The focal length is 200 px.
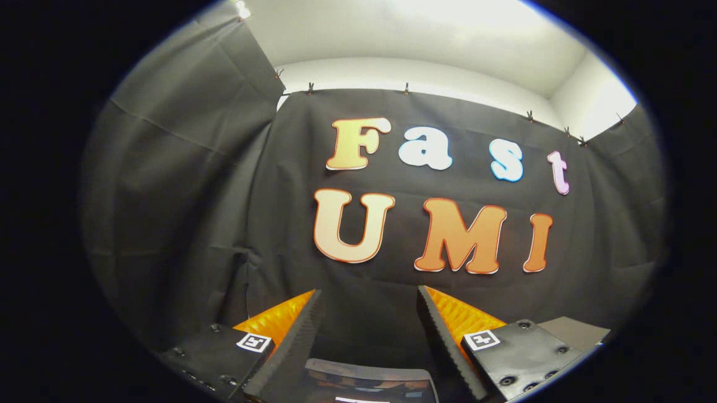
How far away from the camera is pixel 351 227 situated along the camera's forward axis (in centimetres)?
77.0

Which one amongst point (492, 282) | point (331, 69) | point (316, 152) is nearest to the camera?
point (492, 282)

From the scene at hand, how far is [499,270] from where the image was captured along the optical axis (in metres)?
0.623

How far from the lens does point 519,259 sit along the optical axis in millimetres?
616

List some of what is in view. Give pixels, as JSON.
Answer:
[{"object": "pale ceiling", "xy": [416, 36]}]

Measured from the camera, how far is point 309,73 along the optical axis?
2377mm

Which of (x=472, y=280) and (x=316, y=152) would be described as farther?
(x=316, y=152)

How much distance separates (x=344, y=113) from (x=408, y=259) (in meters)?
0.861

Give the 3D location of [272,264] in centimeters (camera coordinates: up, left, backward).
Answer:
(-30.9, 37.8, -76.8)

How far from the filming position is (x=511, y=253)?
63.0cm

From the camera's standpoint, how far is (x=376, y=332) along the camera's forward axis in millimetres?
644

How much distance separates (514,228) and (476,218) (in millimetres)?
212

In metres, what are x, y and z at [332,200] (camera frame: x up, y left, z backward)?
(0.005, 0.106, -0.808)

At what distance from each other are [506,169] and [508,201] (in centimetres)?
18.5

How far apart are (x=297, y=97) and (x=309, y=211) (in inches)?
31.94

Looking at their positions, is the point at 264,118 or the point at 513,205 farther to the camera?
the point at 264,118

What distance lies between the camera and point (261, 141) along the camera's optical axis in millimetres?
898

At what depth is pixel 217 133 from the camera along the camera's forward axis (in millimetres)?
607
